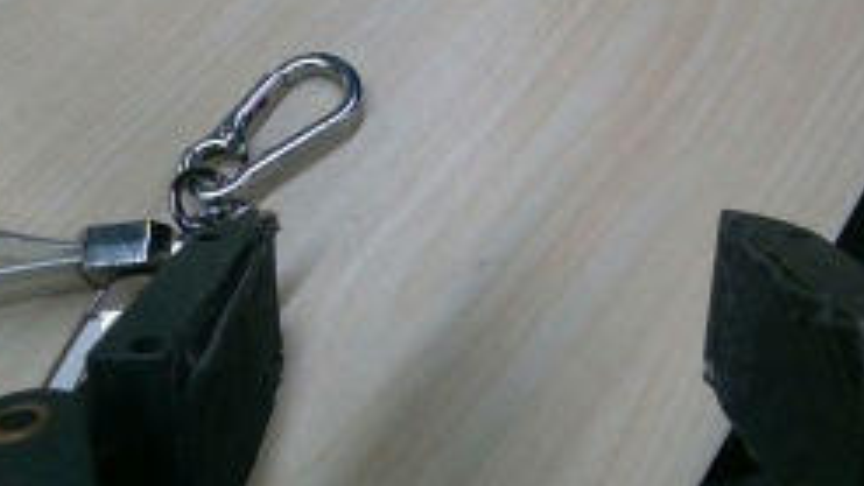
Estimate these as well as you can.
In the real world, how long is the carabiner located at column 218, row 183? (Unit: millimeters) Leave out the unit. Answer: 47
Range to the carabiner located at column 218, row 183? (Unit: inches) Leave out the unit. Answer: 6.3
